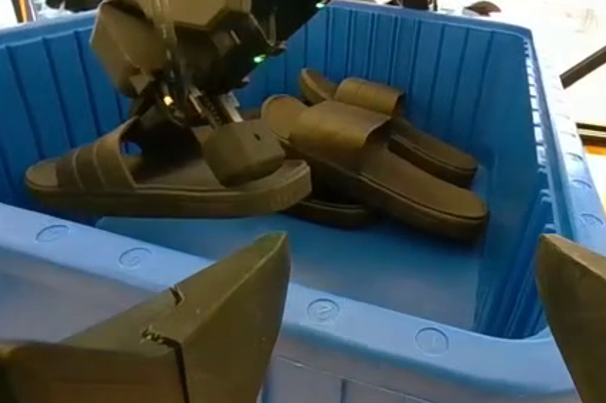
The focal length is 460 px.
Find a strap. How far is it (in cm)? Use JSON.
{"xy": [375, 97], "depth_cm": 56.2}
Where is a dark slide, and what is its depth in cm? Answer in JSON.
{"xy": [334, 134], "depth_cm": 46.8}
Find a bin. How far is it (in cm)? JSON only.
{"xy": [417, 348], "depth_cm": 12.2}
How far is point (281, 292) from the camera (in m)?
0.098
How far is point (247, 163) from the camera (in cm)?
31.3
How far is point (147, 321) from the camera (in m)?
0.063
